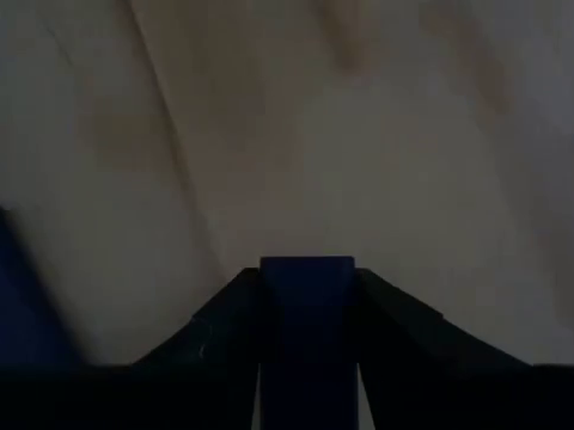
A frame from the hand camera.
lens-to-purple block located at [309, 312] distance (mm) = 90
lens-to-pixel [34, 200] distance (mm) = 143
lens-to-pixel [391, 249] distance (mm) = 146
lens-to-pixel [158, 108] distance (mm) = 152
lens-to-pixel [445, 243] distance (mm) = 148
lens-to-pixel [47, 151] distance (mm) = 147
